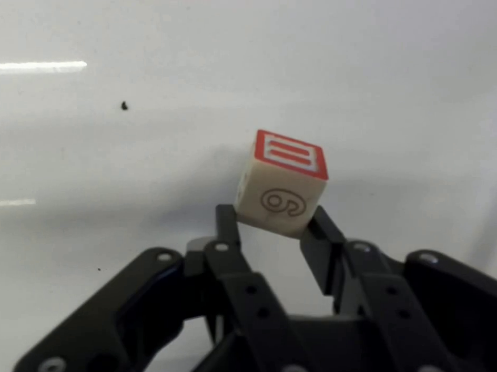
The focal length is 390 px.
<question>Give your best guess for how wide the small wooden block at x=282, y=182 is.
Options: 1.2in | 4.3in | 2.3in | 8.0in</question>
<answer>1.2in</answer>
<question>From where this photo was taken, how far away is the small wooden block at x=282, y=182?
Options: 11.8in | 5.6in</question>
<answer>5.6in</answer>
